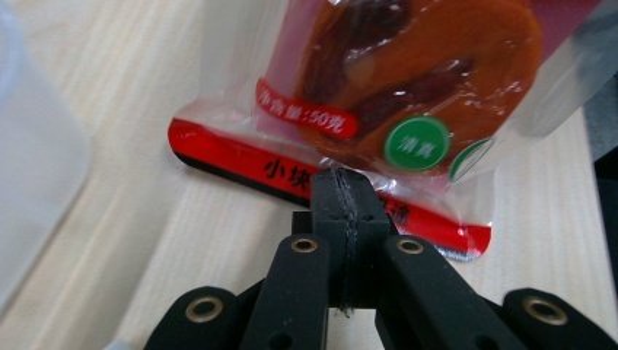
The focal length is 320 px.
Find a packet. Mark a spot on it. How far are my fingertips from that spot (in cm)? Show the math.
Where the fingertips would meet: pixel (336, 196), depth: about 11.4 cm
Packet: pixel (395, 89), depth: about 8.6 cm
Ahead = object depth - fingertip depth = 8.6 - 11.4 = -2.8 cm
Right of the fingertips: about 1.4 cm
Down from the fingertips: about -3.1 cm
Straight-line distance = sqrt(ahead^2 + right^2 + down^2) = sqrt((-2.8)^2 + 1.4^2 + (-3.1)^2) = 4.4 cm
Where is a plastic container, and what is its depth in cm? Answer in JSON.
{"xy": [44, 140], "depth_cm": 8.1}
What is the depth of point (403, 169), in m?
0.100
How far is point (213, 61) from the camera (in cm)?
13.1
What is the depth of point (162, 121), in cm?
11.9
